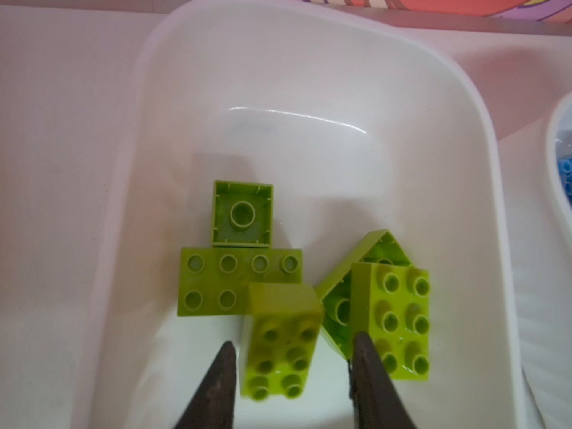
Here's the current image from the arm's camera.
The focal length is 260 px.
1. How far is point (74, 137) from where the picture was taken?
Approximately 142 mm.
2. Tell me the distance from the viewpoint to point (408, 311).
Approximately 126 mm.
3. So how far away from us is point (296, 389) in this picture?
Approximately 108 mm.
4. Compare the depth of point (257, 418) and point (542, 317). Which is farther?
Point (542, 317).
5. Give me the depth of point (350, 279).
Approximately 140 mm.
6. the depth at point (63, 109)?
Approximately 143 mm.
